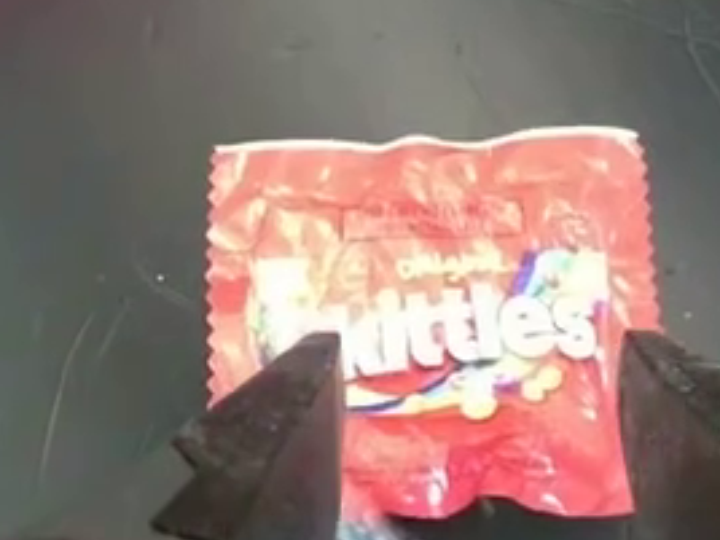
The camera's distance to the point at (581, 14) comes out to 17.1cm.
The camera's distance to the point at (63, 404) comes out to 17.0cm.
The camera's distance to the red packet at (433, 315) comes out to 15.7cm.
